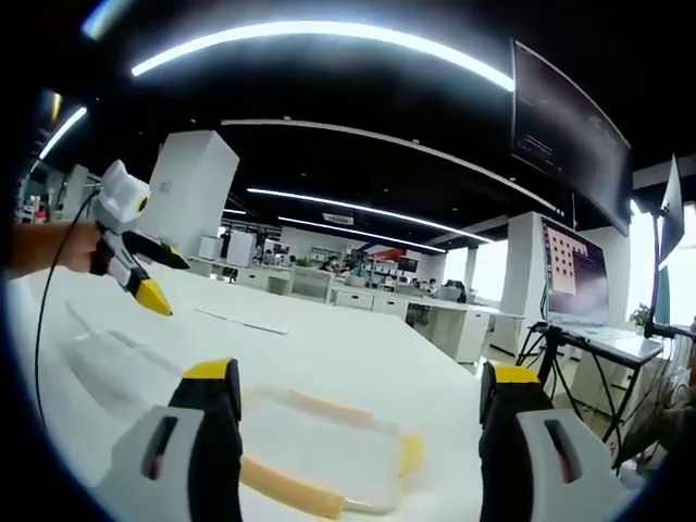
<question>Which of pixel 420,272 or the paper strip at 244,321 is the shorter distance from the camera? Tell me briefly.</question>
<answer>That would be the paper strip at 244,321.</answer>
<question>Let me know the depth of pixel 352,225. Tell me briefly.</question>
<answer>Maybe 5.05 meters.</answer>
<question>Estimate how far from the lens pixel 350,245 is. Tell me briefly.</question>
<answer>5.00 meters or so.</answer>
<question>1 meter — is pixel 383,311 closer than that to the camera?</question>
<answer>no</answer>
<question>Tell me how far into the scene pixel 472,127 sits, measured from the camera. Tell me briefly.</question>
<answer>2.09 meters or so.</answer>
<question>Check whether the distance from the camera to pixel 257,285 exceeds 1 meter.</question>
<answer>yes</answer>
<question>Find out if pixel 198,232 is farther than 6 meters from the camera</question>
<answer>no</answer>
